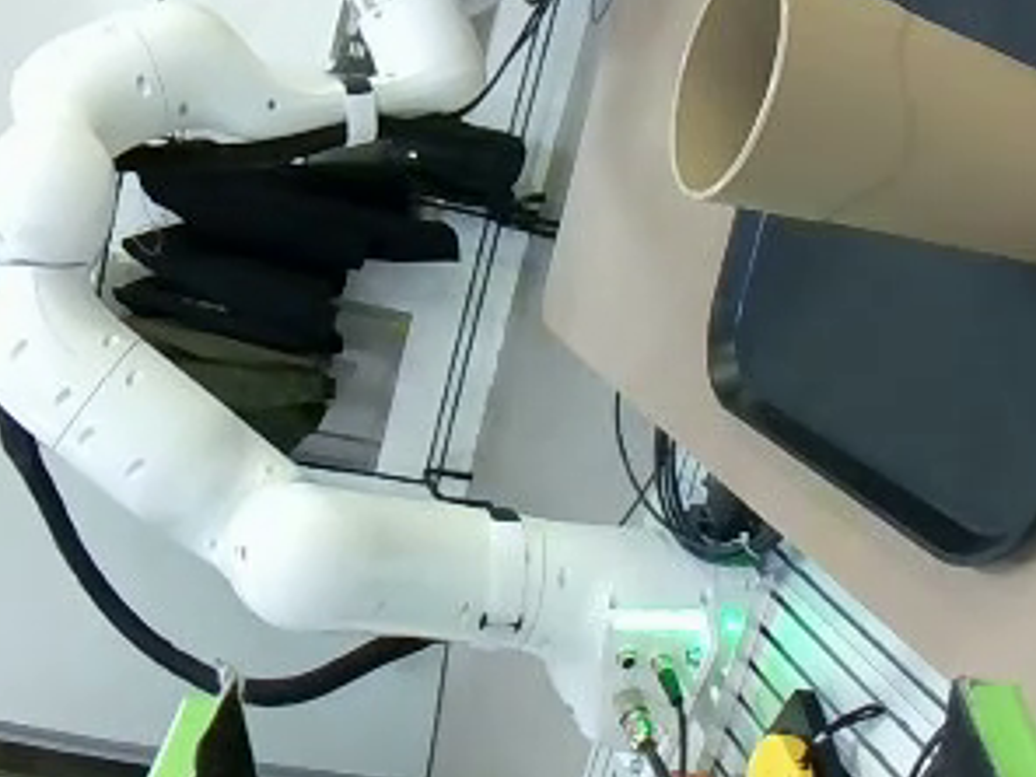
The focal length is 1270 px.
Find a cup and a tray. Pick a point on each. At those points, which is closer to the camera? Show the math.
Cup: pixel (827, 103), depth ≈ 38.1 cm
Tray: pixel (929, 376), depth ≈ 54.9 cm
Comparison: 38.1 < 54.9
Answer: cup
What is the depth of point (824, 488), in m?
0.615
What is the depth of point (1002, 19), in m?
0.536
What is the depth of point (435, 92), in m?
1.148
